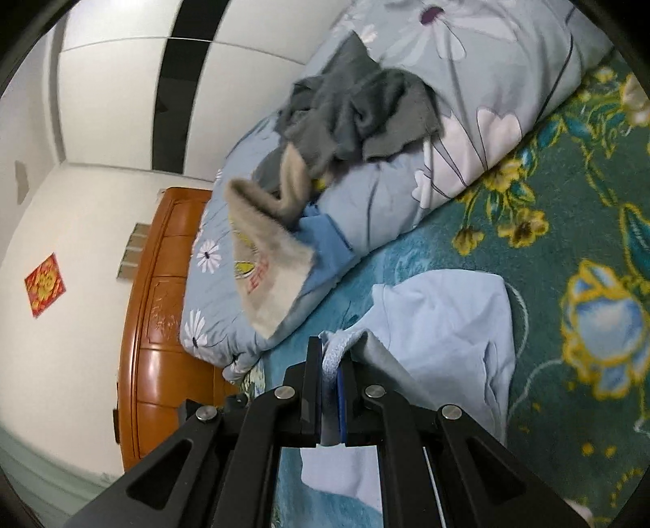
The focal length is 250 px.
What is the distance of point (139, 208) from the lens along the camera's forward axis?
133.8cm

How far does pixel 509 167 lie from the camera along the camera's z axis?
143 millimetres

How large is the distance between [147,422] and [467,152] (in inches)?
52.73

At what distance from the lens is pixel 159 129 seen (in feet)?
3.875

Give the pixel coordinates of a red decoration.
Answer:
[45, 284]

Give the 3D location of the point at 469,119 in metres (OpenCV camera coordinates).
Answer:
(0.113, -0.124, 0.139)

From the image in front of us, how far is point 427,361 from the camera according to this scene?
193 mm

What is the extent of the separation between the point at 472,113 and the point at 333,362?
0.657ft

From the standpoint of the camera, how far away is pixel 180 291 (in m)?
1.104

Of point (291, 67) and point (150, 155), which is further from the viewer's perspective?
point (150, 155)

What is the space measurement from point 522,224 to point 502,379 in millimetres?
111

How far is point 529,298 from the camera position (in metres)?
0.128

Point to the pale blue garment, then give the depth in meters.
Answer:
[438, 325], 0.195 meters

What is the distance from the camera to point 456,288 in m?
0.179

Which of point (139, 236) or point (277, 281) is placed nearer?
point (277, 281)

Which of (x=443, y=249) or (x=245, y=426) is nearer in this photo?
(x=245, y=426)

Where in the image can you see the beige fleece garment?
(268, 260)

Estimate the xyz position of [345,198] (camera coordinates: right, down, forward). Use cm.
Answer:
(2.5, -9.6, 28.3)

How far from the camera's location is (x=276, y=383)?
0.597 meters

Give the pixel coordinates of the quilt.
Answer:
(487, 61)

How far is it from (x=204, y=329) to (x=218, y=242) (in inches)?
14.07

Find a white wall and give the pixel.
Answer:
(73, 244)

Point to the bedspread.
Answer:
(568, 203)
